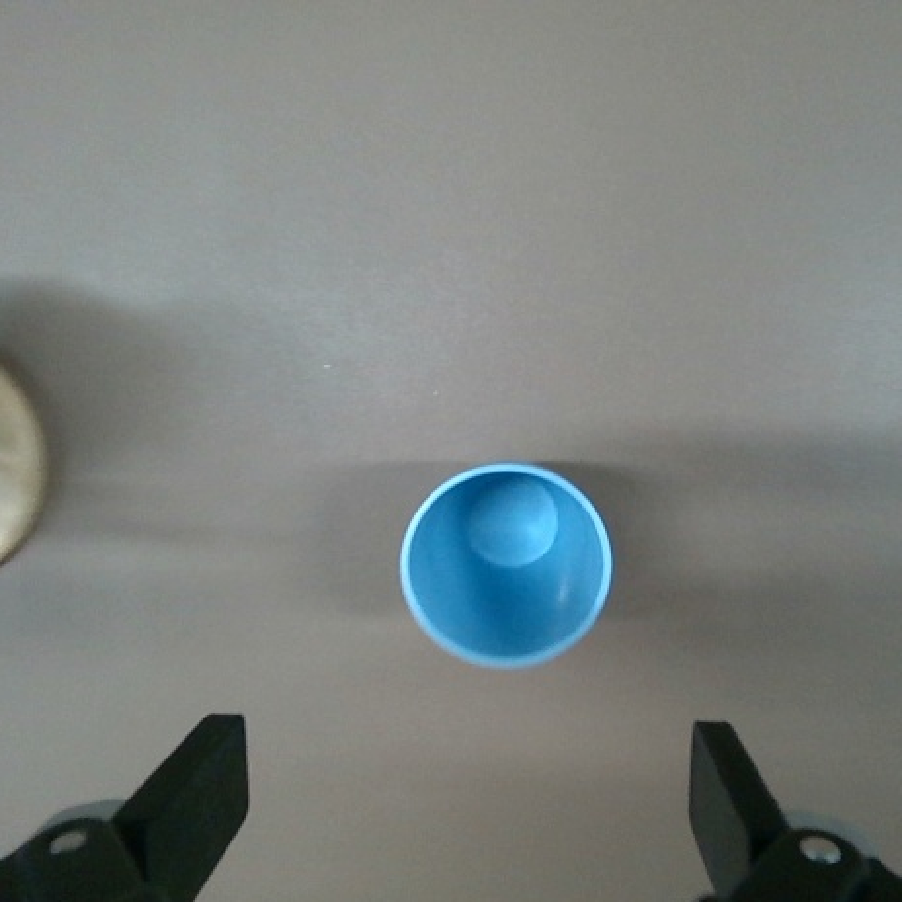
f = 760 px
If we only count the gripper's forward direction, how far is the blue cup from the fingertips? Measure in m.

roughly 0.225 m

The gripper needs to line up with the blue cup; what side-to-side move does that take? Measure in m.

right by 0.003 m

